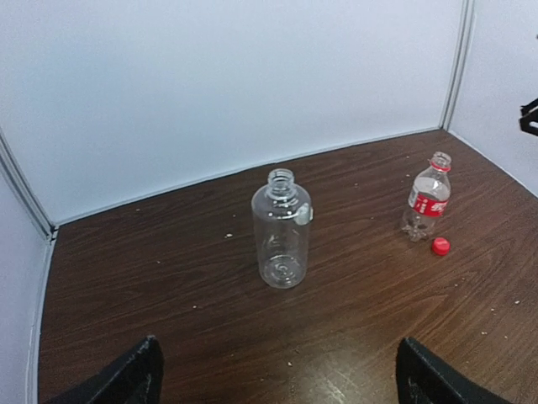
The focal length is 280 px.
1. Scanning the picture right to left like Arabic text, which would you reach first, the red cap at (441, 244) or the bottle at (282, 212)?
the red cap
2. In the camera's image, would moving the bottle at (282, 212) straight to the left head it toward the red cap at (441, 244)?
no
